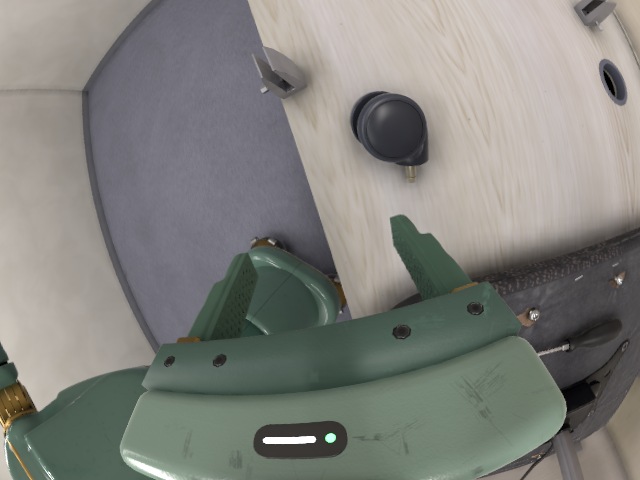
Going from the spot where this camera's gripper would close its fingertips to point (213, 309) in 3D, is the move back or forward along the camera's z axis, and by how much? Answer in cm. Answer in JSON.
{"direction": "back", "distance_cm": 4.8}

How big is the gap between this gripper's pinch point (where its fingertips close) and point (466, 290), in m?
0.102

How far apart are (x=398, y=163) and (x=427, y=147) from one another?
0.105 feet

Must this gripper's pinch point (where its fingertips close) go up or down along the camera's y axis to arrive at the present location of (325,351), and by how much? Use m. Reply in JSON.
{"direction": "down", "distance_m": 0.022}

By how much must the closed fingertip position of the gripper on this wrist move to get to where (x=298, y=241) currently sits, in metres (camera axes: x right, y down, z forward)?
(-0.099, 0.002, 0.980)

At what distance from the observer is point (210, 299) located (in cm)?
11.3

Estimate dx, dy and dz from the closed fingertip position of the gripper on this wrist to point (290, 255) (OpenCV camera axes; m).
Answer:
(-0.115, 0.055, 0.804)

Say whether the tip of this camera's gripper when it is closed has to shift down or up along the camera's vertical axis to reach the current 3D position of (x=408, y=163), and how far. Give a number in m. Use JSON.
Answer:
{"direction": "up", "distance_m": 0.075}

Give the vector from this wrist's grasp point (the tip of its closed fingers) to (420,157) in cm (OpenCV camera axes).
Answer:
(9.1, -8.0, 5.0)

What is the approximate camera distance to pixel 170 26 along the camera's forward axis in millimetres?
990

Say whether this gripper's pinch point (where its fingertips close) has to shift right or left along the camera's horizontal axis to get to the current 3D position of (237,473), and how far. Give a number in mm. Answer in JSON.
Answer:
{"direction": "left", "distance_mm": 16}

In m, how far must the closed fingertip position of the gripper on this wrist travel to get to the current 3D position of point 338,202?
0.130

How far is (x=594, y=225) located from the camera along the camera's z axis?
0.177m

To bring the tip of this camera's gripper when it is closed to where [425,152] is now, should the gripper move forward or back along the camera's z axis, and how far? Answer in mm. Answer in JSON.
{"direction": "forward", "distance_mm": 50}

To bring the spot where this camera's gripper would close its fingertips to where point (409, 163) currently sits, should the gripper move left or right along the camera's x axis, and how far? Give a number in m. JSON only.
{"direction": "right", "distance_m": 0.081}

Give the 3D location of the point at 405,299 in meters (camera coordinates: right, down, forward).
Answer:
(0.094, 0.065, 0.255)

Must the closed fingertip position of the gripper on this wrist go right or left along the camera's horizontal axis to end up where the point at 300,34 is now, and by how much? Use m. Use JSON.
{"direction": "left", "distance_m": 0.024}

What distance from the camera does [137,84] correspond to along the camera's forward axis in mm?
1172
